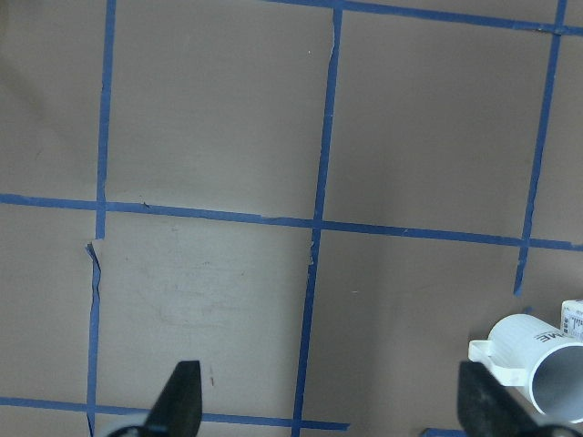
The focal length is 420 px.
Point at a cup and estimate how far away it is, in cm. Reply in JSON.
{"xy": [531, 357], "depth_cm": 40.6}
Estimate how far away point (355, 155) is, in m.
0.47
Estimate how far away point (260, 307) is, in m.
0.48
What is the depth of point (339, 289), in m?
0.48
